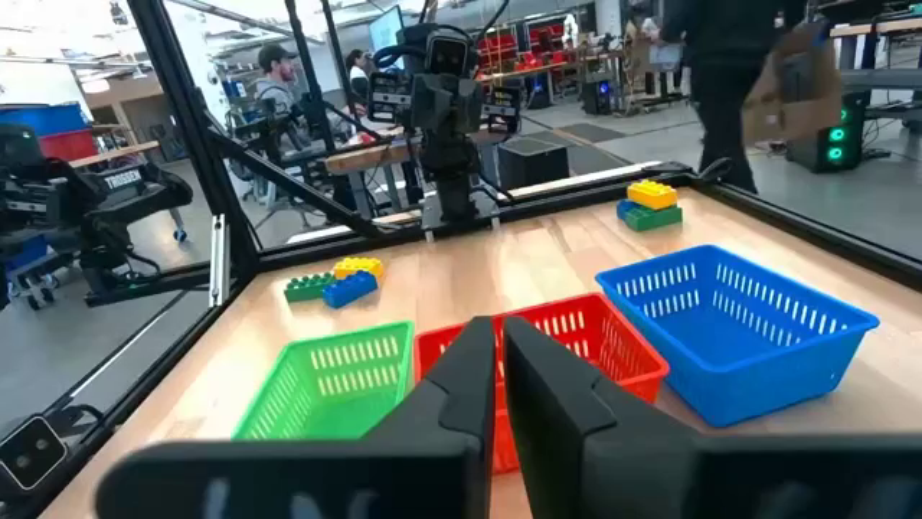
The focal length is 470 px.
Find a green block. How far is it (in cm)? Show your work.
Pixel: (306, 289)
Edge pixels: (284, 292), (332, 283)
Apparent size = √((332 − 284)² + (292 − 283)²) = 49 px
Physical size ≈ 6.7 cm
Depth = focal length × physical size ÷ apparent size = 470 × 6.7 ÷ 49 = 64.3 cm
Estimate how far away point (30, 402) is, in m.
2.165
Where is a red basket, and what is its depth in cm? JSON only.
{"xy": [584, 322], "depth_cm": 36.9}
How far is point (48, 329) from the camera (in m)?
3.023
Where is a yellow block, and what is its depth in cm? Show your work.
Pixel: (651, 193)
Edge pixels: (628, 189), (677, 201)
Apparent size = √((677 − 628)² + (201 − 189)²) = 50 px
Physical size ≈ 6.4 cm
Depth = focal length × physical size ÷ apparent size = 470 × 6.4 ÷ 50 = 60.2 cm
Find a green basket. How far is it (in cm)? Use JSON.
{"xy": [337, 382], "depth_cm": 39.6}
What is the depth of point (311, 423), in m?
0.377
